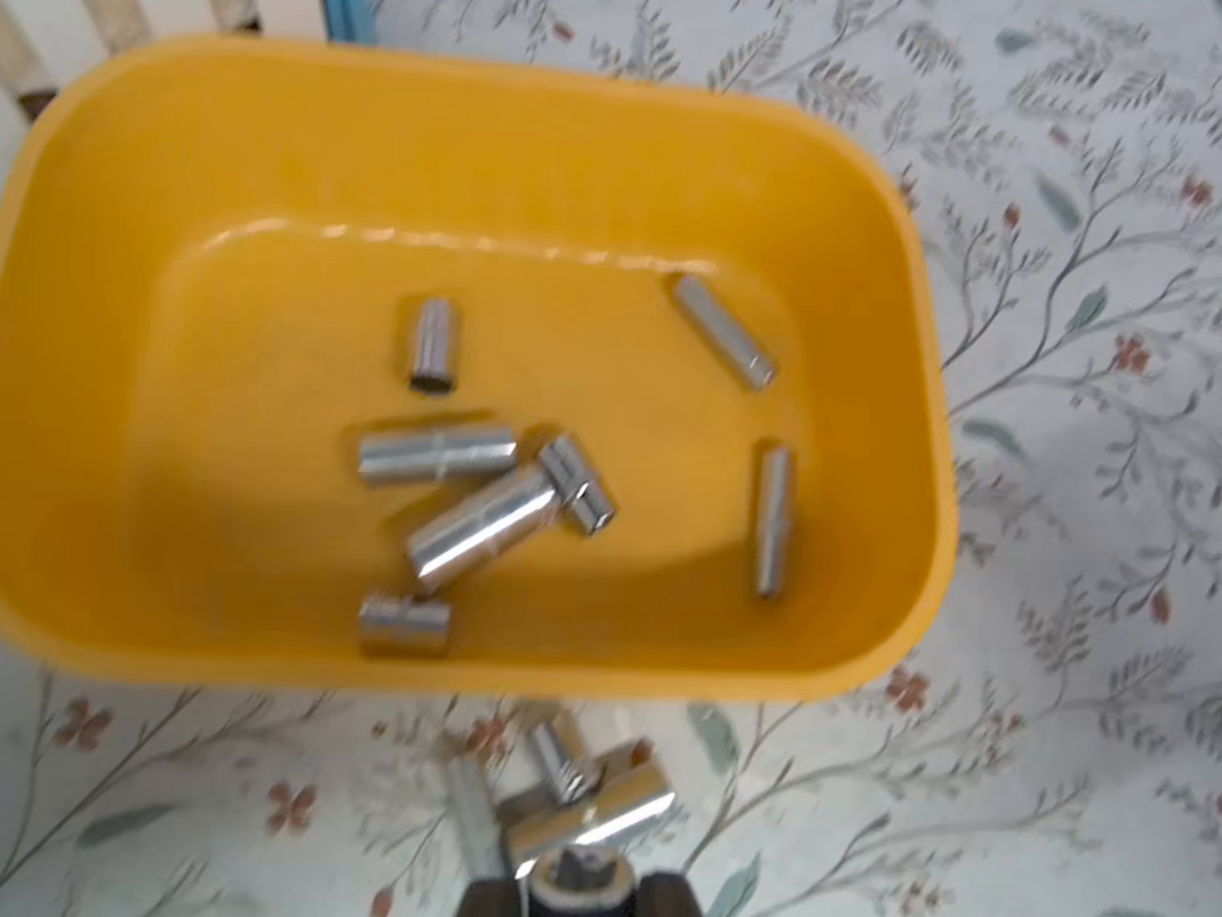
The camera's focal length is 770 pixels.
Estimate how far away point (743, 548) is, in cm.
25.0
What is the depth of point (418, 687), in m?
0.168
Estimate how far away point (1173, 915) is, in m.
0.236
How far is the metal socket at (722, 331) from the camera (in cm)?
25.9
